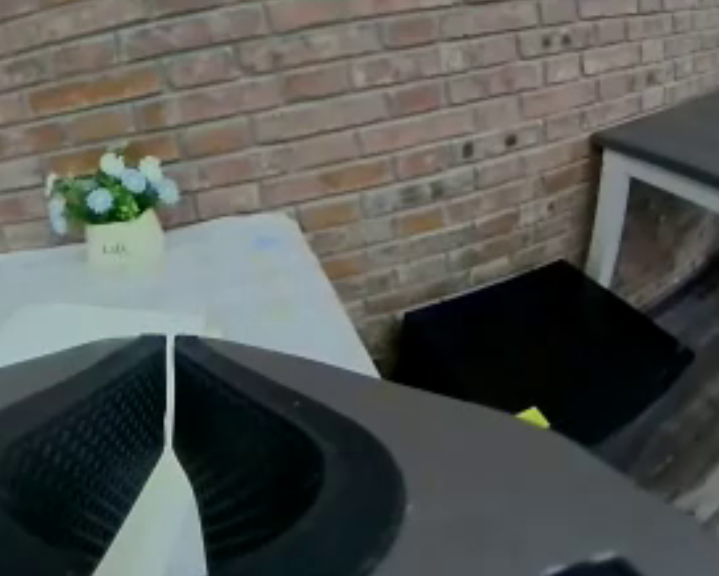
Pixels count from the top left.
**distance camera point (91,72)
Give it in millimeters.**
It's 443 mm away.

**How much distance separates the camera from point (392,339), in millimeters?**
963 mm or so.

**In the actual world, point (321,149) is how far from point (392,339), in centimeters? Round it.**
Roughly 47 cm.

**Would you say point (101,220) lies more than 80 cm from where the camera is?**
No.

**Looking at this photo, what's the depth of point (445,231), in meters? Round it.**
Close to 0.86 m.

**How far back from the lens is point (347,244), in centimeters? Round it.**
It's 78 cm away.

